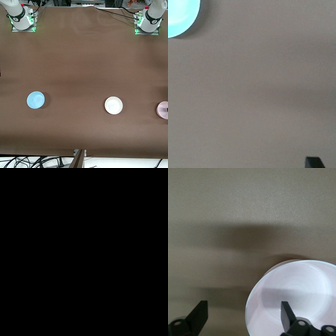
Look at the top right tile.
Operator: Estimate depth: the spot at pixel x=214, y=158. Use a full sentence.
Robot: Measured from the camera, the spot at pixel x=214, y=158 is 0.563 m away.
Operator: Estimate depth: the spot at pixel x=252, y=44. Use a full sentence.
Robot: Measured from the camera, the spot at pixel x=252, y=44 is 0.488 m away.
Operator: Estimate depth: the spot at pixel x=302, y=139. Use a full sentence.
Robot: Measured from the camera, the spot at pixel x=302, y=139 is 0.549 m away.
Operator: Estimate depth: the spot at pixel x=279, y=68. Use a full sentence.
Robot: Measured from the camera, the spot at pixel x=279, y=68 is 0.502 m away.
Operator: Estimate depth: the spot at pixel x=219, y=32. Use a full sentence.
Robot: Measured from the camera, the spot at pixel x=219, y=32 is 0.480 m away.
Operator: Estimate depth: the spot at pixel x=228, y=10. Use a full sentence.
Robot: Measured from the camera, the spot at pixel x=228, y=10 is 0.467 m away.
